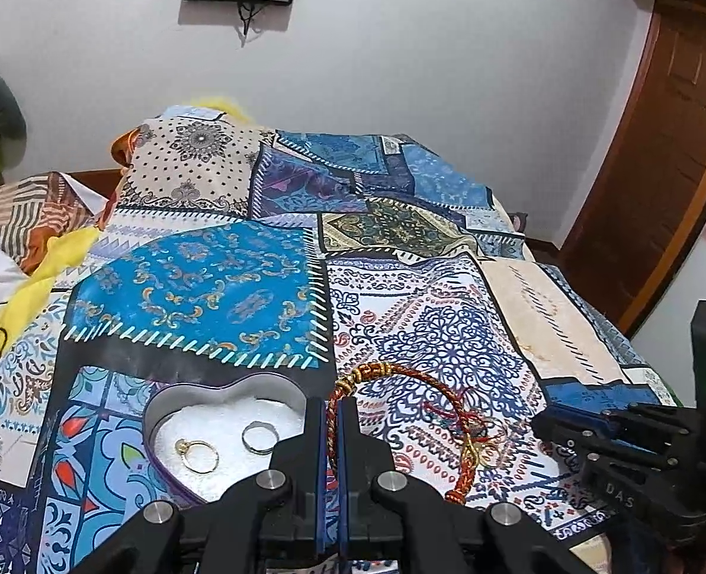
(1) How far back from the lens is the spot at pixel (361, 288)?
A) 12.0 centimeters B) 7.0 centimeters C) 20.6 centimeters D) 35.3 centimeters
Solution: D
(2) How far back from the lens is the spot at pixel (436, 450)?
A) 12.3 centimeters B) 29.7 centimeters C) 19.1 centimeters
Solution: C
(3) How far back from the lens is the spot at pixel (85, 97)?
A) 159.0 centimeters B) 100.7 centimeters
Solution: B
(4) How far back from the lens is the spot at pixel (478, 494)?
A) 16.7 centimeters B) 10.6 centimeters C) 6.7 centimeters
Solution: A
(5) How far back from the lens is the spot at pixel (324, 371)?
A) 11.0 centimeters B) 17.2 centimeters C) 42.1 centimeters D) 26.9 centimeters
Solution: D
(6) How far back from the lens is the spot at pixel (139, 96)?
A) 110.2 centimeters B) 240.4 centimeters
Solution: A
